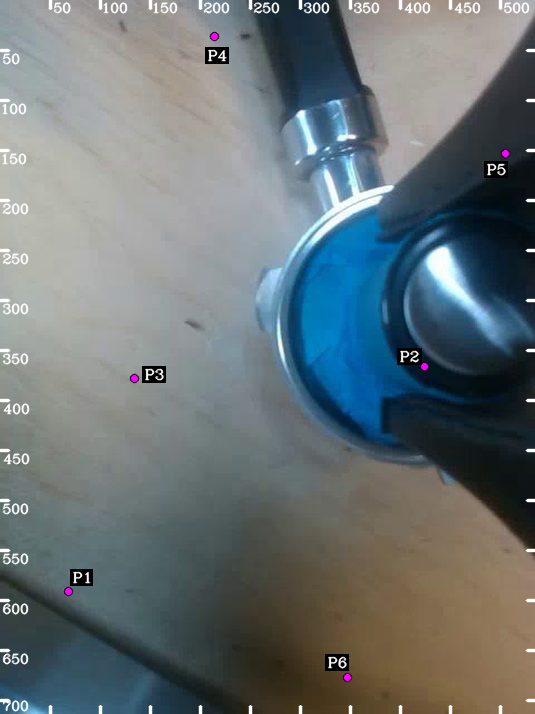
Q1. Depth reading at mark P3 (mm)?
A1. 175 mm

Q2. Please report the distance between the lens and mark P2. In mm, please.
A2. 88 mm

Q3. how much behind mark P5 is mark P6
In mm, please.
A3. 86 mm

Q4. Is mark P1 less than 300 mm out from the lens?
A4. yep

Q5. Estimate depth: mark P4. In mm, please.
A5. 193 mm

